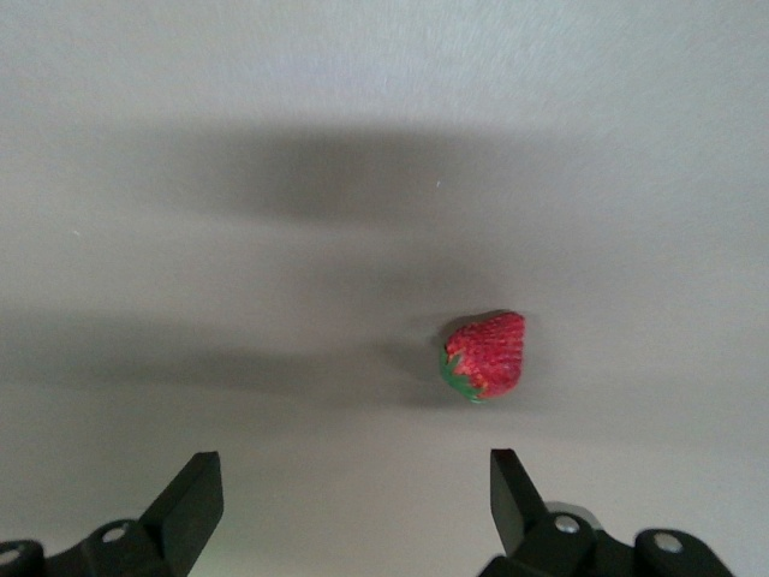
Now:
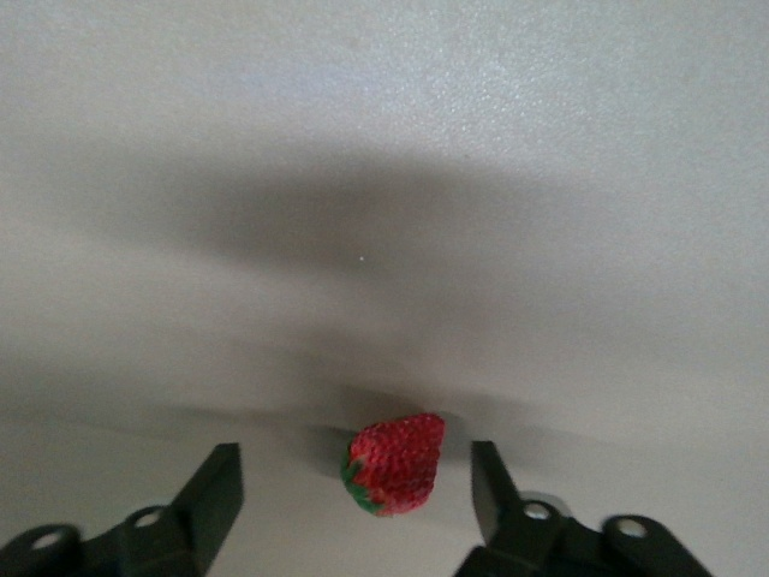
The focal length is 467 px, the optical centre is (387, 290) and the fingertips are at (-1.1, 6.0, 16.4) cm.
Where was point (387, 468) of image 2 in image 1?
[483, 358]
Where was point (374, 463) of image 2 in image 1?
[472, 355]
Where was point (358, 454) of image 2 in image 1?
[455, 351]
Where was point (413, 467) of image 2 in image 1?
[504, 355]
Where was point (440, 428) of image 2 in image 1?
[521, 323]
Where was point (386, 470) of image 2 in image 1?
[482, 360]
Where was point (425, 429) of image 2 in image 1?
[509, 325]
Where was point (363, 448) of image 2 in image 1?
[459, 346]
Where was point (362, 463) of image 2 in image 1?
[460, 357]
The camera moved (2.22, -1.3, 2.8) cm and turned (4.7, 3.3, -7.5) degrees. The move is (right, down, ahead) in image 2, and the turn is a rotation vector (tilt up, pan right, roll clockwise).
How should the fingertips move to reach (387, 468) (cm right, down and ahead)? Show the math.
Same point in image 1: (483, 358)
Lens distortion: small
With the camera's turn undone = (483, 358) rotated by (-4.7, -3.3, 7.5) degrees = (444, 407)
Parallax in y = 407 − 468 = -61 px
Pixels from centre = 407 − 290 = 117 px
Depth = (focal length × move down − pixels from centre × move ahead) ÷ parallax = (467 × (-1.3) − 117 × 2.8) ÷ (-61) = (-607.1 − 327.6) ÷ (-61) = -934.7 ÷ (-61) = 15.3 cm
Right of the camera = (x − centre x) × depth ÷ focal length = (387 − 387) × 15.3 ÷ 467 = 0.0 cm
Down from the camera = (y − centre y) × depth ÷ focal length = (468 − 290) × 15.3 ÷ 467 = 5.8 cm
From the fingertips = (right, down, depth) − fingertips = (0.0, 5.8, 15.3) − (-1.1, 6.0, 16.4) = (1.1, -0.2, -1.1) cm
Is that point where the fingertips would close? yes
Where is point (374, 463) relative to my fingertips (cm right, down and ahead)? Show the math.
Same point in image 1: (472, 355)
Lens distortion: small
With the camera's turn undone = (472, 355) rotated by (-4.7, -3.3, 7.5) degrees = (434, 403)
Parallax in x = 434 − 374 = 60 px
Pixels from centre = 434 − 387 = 47 px
Depth = (focal length × move right − pixels from centre × move ahead) ÷ parallax = (467 × 2.22 − 47 × 2.8) ÷ 60 = (1036.74 − 131.6) ÷ 60 = 905.14 ÷ 60 = 15.1 cm
Right of the camera = (x − centre x) × depth ÷ focal length = (374 − 387) × 15.1 ÷ 467 = -0.4 cm
Down from the camera = (y − centre y) × depth ÷ focal length = (463 − 290) × 15.1 ÷ 467 = 5.6 cm
From the fingertips = (right, down, depth) − fingertips = (-0.4, 5.6, 15.1) − (-1.1, 6.0, 16.4) = (0.7, -0.4, -1.3) cm
Is that point where the fingertips would close? yes
